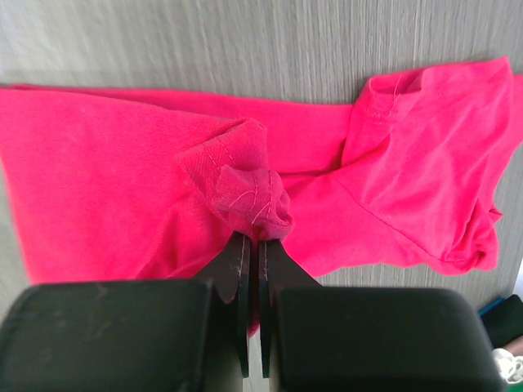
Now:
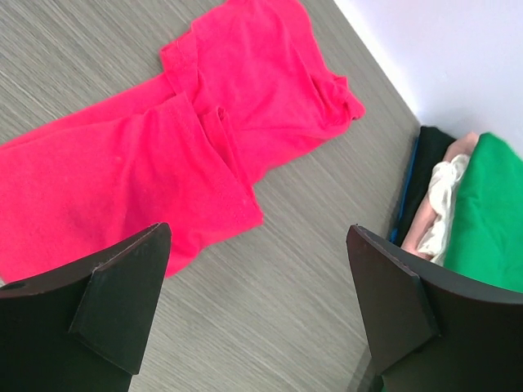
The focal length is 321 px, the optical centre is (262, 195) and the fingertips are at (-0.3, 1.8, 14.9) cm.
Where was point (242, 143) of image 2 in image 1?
[365, 229]
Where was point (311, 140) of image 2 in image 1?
[420, 261]
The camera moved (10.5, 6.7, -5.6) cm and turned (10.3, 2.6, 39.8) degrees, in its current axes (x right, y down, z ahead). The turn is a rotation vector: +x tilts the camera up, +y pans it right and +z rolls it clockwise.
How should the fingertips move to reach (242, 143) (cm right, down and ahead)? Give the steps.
Same point in image 1: (365, 229)
Lens distortion: small
Corrected for the turn = (365, 229) rotated by (-10.3, -2.6, -39.8) degrees = (369, 213)
Disparity in x = 369 - 242 = 127 px
Pixels from centre = 369 - 262 = 107 px
Depth = (focal length · move right - pixels from centre · move ahead) / disparity = (321 · 10.5 - 107 · (-5.6)) / 127 = (3370.5 - (-599.2)) / 127 = 3969.7 / 127 = 31.3 cm
Right of the camera = (x - centre x) · depth / focal length = (242 - 262) · 31.3 / 321 = -2.0 cm
Down from the camera = (y - centre y) · depth / focal length = (143 - 195) · 31.3 / 321 = -5.1 cm
Offset = (right, down, depth) - fingertips = (-2.0, -5.1, 31.3) - (-0.3, 1.8, 14.9) = (-1.7, -6.9, 16.4) cm
Between the fingers? no
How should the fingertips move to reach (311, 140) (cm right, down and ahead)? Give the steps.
Same point in image 1: (420, 261)
Lens distortion: small
Corrected for the turn = (420, 261) rotated by (-10.3, -2.6, -39.8) degrees = (431, 202)
Disparity in x = 431 - 311 = 120 px
Pixels from centre = 431 - 262 = 169 px
Depth = (focal length · move right - pixels from centre · move ahead) / disparity = (321 · 10.5 - 169 · (-5.6)) / 120 = (3370.5 - (-946.4)) / 120 = 4316.9 / 120 = 36.0 cm
Right of the camera = (x - centre x) · depth / focal length = (311 - 262) · 36.0 / 321 = 5.5 cm
Down from the camera = (y - centre y) · depth / focal length = (140 - 195) · 36.0 / 321 = -6.2 cm
Offset = (right, down, depth) - fingertips = (5.5, -6.2, 36.0) - (-0.3, 1.8, 14.9) = (5.8, -8.0, 21.1) cm
Between the fingers? no
